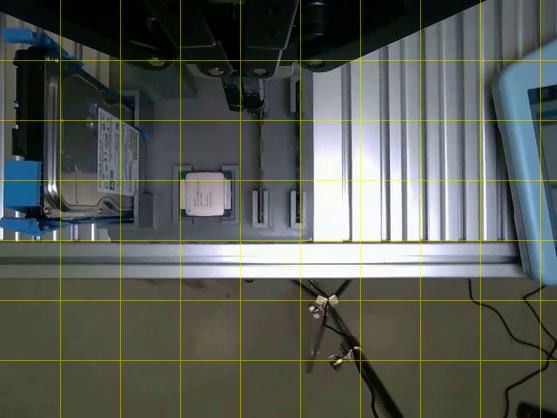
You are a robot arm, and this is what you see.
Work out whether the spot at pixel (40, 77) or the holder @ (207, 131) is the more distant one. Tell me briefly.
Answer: The holder @ (207, 131).
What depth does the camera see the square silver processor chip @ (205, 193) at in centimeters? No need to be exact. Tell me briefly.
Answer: Roughly 33 centimetres.
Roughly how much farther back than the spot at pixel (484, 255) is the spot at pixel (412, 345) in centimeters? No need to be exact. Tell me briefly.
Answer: About 83 centimetres further away.
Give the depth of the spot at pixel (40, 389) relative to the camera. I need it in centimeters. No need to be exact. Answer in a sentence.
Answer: I'd say 119 centimetres.
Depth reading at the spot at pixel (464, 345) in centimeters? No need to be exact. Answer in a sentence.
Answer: It's about 118 centimetres away.
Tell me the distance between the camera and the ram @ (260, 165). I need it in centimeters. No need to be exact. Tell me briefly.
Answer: About 34 centimetres.
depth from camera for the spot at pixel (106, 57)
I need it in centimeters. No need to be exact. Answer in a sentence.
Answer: That's 35 centimetres.
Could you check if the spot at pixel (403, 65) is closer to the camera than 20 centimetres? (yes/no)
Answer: No
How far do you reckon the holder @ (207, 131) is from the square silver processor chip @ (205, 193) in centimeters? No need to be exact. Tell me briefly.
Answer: About 6 centimetres.
